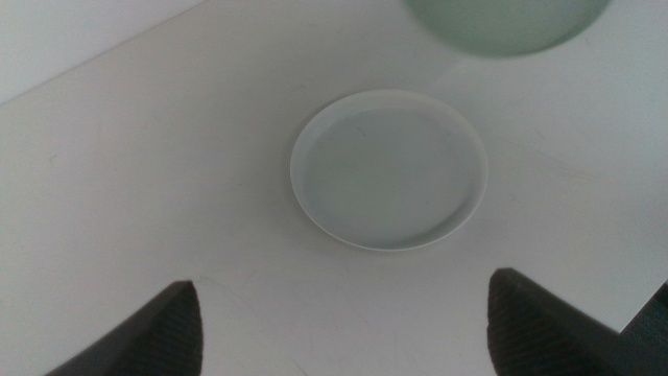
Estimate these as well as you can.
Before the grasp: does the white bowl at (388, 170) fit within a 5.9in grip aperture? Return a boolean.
False
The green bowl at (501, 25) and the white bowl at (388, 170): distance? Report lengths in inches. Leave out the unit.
6.4
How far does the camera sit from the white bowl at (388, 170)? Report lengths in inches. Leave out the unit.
18.2
